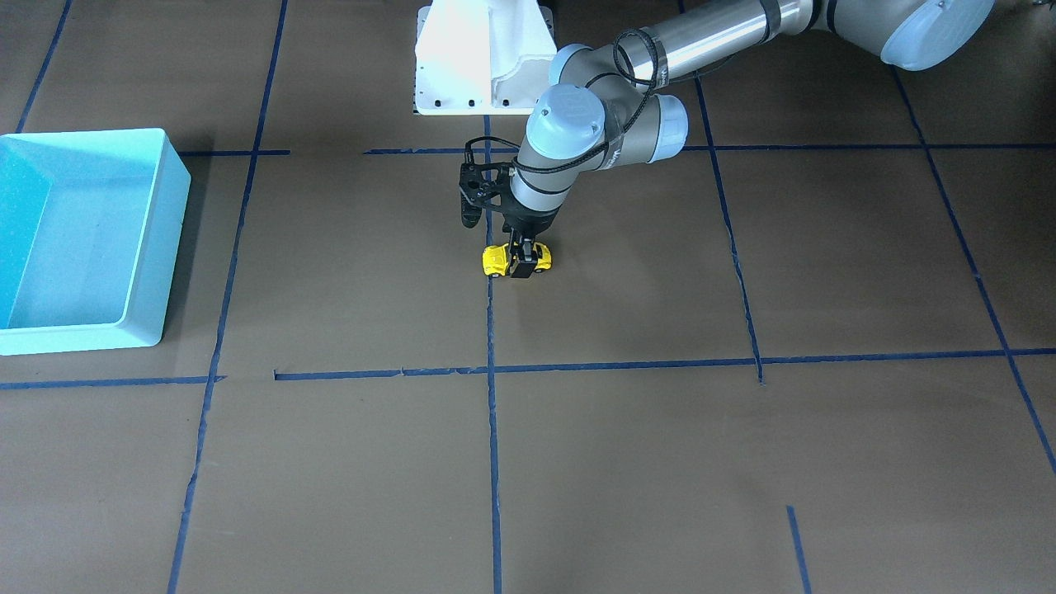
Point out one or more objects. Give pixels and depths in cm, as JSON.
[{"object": "turquoise plastic bin", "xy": [93, 223], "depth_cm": 89.6}]
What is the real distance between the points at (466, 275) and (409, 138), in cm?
29.7
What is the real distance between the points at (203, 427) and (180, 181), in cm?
40.1
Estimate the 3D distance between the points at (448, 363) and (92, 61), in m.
0.880
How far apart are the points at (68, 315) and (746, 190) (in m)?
1.082
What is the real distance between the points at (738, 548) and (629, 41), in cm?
67.5
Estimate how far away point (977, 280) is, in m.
0.932
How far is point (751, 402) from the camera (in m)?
0.833
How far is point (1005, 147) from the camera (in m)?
1.061
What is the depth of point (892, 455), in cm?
80.9
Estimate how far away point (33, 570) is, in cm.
70.2
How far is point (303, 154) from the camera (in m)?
0.972
